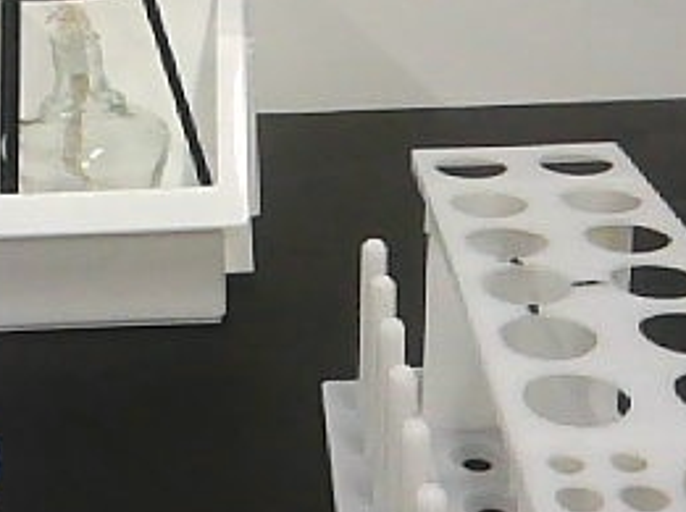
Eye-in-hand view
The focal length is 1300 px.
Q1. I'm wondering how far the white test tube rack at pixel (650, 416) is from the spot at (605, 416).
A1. That's roughly 0.013 meters.

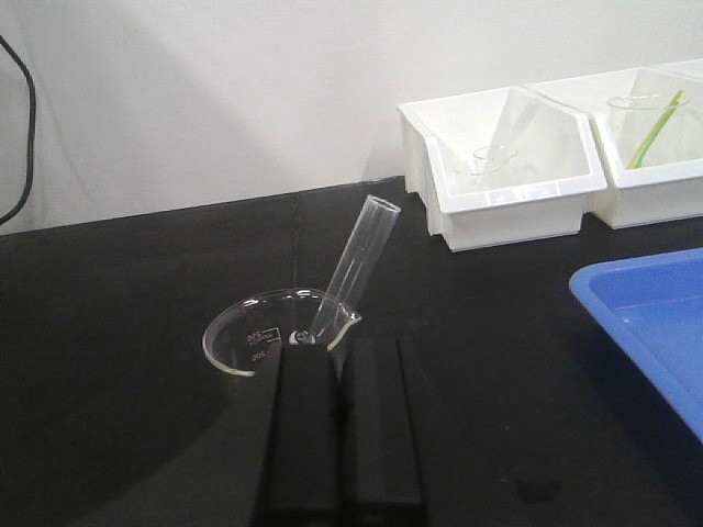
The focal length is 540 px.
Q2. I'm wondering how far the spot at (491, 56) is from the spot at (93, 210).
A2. That's roughly 0.594 meters.

